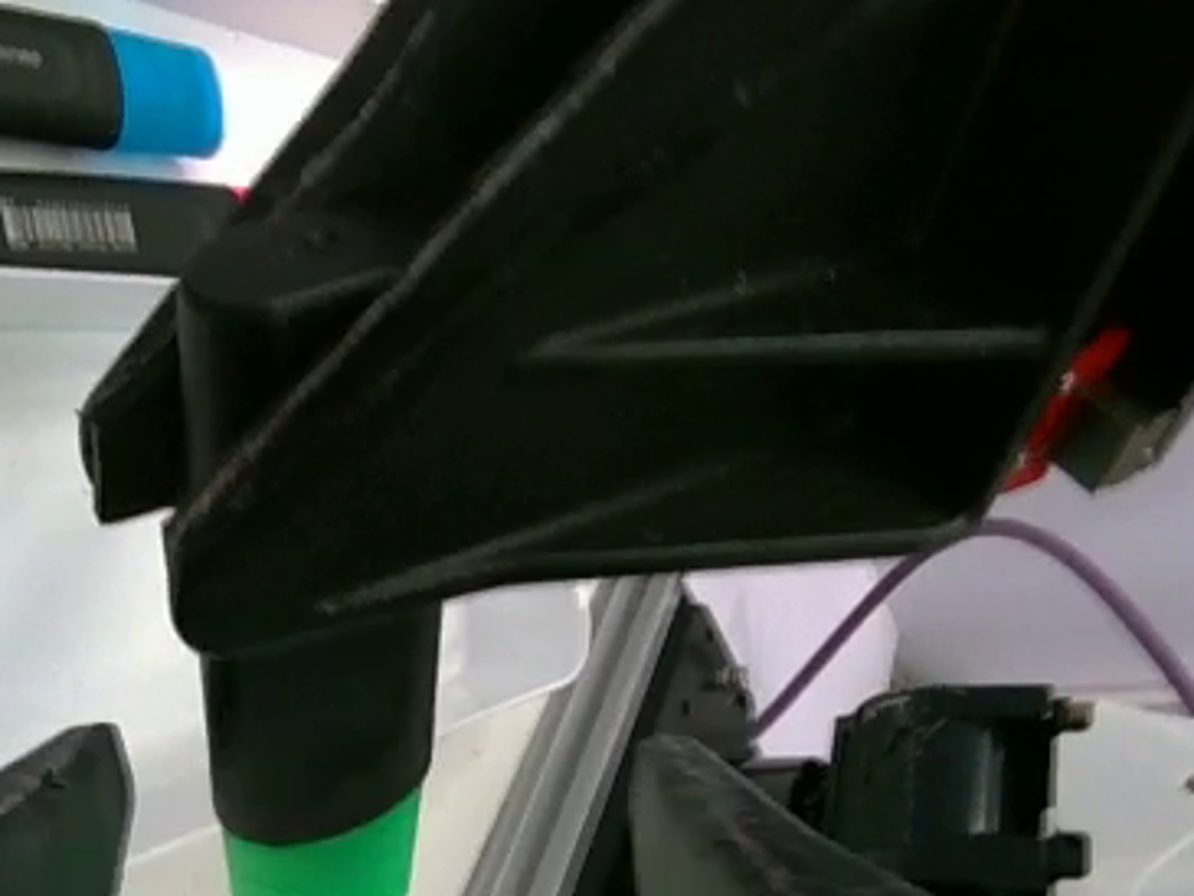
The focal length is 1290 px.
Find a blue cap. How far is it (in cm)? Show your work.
Location: (168, 99)
Edge pixels: (165, 40), (165, 155)
Size in pixels = 155 − 40 = 115 px
True size ≈ 2.4 cm
Distance from the camera = focal length × true size / size in pixels = 1290 × 2.4 / 115 = 26.9 cm
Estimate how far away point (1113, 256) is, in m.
0.104
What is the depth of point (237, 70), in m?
0.329
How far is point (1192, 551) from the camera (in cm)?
63.7
